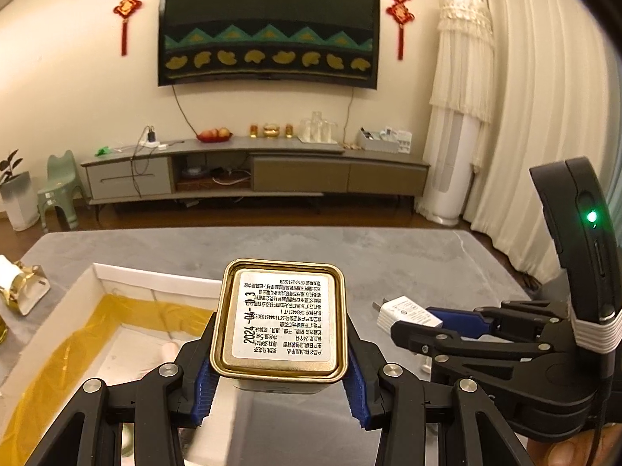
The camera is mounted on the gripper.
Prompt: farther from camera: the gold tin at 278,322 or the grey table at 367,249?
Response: Given the gold tin at 278,322 and the grey table at 367,249, the farther one from the lens is the grey table.

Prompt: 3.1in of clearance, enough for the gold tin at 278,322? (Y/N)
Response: Y

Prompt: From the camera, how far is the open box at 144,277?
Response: In this image, the depth of the open box at 144,277 is roughly 11in.

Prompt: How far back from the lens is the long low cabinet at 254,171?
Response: The long low cabinet at 254,171 appears at a camera distance of 58in.

